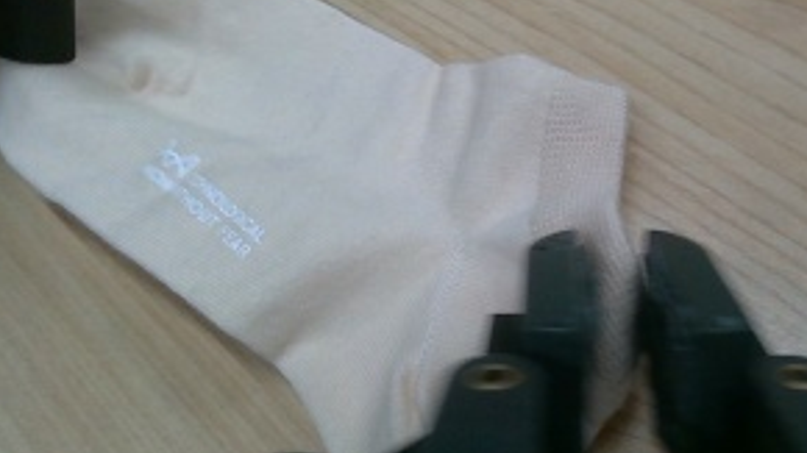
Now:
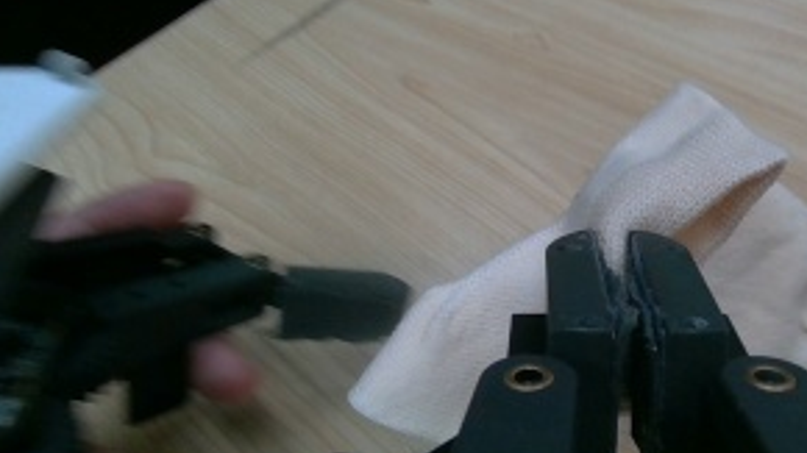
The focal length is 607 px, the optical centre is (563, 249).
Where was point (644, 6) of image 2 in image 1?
out of view
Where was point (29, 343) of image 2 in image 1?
out of view
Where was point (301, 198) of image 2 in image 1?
out of view
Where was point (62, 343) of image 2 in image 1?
out of view
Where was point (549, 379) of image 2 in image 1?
on the gripper
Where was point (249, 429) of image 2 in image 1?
out of view
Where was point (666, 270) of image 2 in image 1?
on the gripper
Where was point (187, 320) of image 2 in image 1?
out of view
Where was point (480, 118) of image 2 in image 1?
out of view
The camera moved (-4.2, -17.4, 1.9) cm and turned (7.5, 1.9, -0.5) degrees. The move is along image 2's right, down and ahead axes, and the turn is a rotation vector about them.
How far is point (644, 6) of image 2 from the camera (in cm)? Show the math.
Match in image 1: out of view, so can't triangulate
Estimated depth ≈ 31.8 cm
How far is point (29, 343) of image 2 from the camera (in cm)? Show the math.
Match in image 1: out of view, so can't triangulate
Estimated depth ≈ 13.3 cm
